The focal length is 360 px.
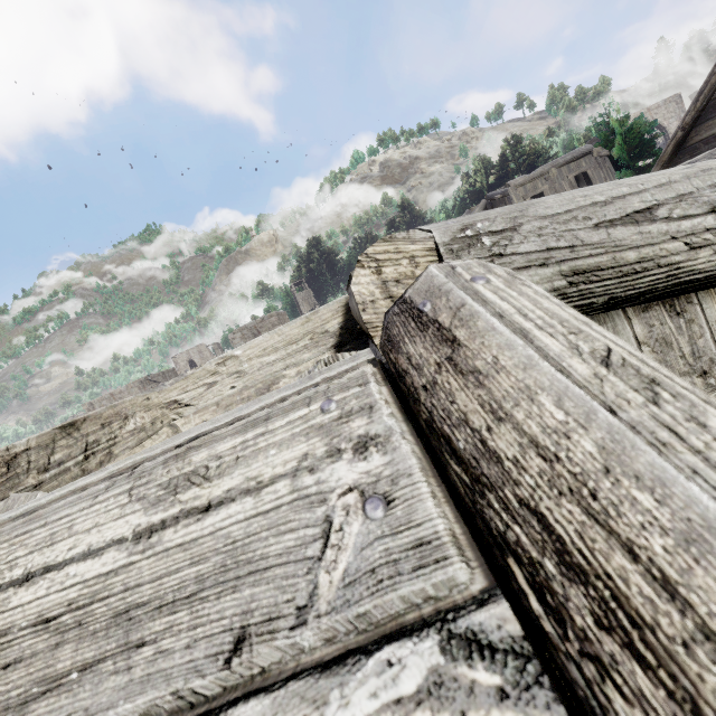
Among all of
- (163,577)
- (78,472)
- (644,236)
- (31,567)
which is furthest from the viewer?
(78,472)

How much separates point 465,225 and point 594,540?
907mm

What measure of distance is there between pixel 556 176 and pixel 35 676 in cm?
2231

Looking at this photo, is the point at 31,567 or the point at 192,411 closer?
the point at 31,567

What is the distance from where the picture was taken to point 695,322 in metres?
1.18

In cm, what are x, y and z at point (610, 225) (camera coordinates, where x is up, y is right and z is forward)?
(39, 74, 105)

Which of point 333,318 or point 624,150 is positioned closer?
point 333,318

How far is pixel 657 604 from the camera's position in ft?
1.18

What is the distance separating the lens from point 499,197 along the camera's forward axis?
727 inches

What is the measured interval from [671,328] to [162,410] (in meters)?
3.73

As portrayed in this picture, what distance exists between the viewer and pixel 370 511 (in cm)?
63

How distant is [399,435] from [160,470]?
2.07 feet

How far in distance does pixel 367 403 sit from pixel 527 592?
45cm

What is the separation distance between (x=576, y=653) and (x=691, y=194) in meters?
1.29

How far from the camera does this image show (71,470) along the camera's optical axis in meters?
2.28

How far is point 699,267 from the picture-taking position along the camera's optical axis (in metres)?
1.08

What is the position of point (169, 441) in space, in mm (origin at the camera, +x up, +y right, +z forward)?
(-230, -521, 989)

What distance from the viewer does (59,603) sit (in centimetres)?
72

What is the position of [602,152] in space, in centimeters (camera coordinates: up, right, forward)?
(1139, 1356, 1986)

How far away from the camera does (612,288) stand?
3.56 feet

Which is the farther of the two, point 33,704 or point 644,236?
point 644,236

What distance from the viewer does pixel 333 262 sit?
7406 centimetres

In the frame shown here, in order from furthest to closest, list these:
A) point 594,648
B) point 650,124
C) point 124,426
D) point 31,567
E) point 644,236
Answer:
1. point 650,124
2. point 124,426
3. point 644,236
4. point 31,567
5. point 594,648
